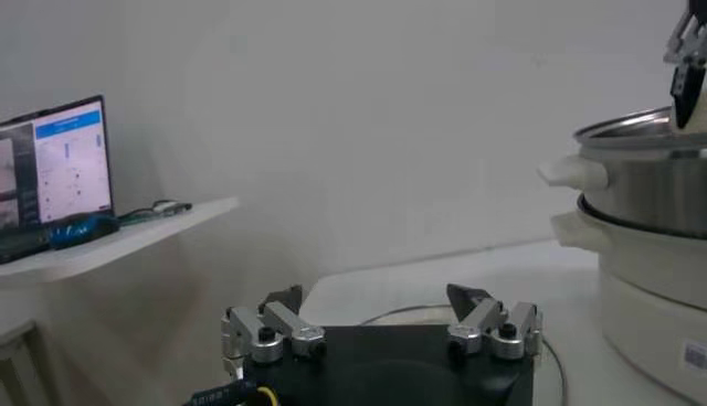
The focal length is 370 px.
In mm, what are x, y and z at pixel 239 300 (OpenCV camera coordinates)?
(-273, 218, 867)

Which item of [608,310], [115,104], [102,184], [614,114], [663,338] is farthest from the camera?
[115,104]

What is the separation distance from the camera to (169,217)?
562 millimetres

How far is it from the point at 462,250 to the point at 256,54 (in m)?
0.573

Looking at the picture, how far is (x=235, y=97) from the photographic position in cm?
75.8

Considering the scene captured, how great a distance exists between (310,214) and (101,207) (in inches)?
16.09

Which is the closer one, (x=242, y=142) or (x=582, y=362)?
(x=582, y=362)

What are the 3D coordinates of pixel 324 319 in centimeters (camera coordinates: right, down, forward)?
(-4.8, 17.9, 58.9)

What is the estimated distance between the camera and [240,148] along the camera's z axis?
78.2 centimetres

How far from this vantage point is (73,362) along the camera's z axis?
101.0 centimetres

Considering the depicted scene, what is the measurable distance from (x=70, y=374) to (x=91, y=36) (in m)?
0.906

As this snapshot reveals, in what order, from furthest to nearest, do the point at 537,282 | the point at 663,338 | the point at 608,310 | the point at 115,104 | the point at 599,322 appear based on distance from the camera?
the point at 115,104
the point at 537,282
the point at 599,322
the point at 608,310
the point at 663,338

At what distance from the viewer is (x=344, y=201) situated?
30.03 inches

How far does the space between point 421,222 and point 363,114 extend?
0.244 m

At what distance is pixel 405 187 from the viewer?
2.396 feet

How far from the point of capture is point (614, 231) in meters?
0.305

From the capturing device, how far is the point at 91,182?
0.715m

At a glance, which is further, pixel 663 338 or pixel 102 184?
pixel 102 184

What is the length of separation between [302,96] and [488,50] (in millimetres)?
359

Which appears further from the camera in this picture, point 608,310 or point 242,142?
point 242,142

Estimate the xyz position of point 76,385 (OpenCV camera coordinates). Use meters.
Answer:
(-0.787, 0.502, 1.027)

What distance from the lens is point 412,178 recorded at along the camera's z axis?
724 millimetres

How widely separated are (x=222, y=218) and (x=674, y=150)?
30.67 inches
